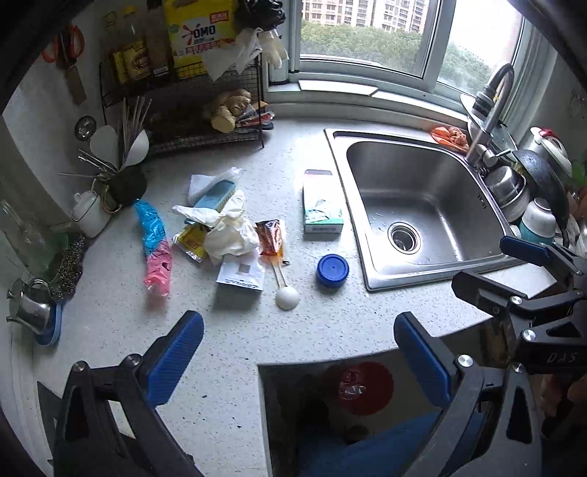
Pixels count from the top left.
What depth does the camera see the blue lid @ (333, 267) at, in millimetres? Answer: Around 288 millimetres
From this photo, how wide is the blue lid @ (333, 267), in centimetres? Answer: Around 4.0 centimetres
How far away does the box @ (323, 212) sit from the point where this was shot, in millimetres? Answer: Around 324 millimetres
